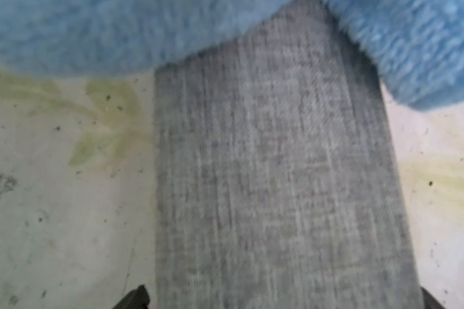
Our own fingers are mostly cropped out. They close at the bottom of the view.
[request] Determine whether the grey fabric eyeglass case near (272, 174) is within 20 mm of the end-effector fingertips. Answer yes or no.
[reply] no
